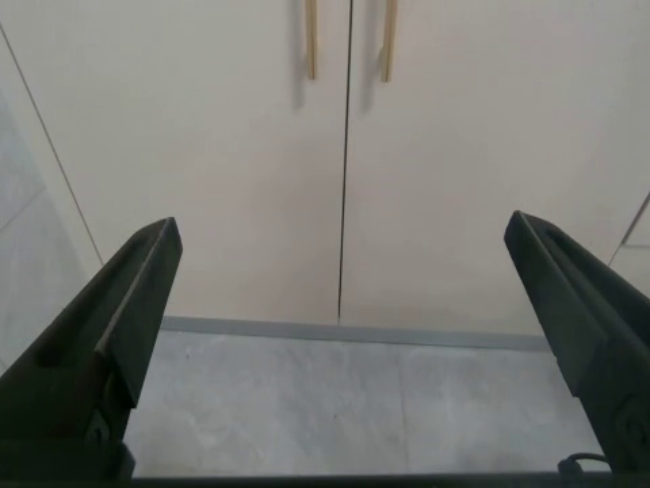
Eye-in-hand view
Question: How much distance separates the camera from the spot at pixel (291, 297)? (Unit: centimetres) No need to be exact.
Answer: 75

Question: Compute the depth of the spot at pixel (69, 202) in camera coordinates. (Unit: centimetres) No need to be exact.
Answer: 64

Question: How far is the spot at pixel (373, 94) from the spot at pixel (260, 27)? (Unit: centimetres) No need to be exact.
Answer: 15

Question: So how far away from us is the spot at pixel (260, 27) in this picture? (Unit: centimetres) No need to be exact.
Answer: 48

Question: what is distance between the spot at pixel (152, 156) and the spot at pixel (69, 202)
(Unit: centimetres) No need to be exact.
Answer: 17

Question: If I drew a straight line from the spot at pixel (417, 278) to the spot at pixel (194, 273), how long would it be? (Unit: centimetres) No need to be exact.
Answer: 37

Question: Which is nearer to the camera, would you say: the spot at pixel (373, 94) or the spot at pixel (194, 273)?
Answer: spot at pixel (373, 94)

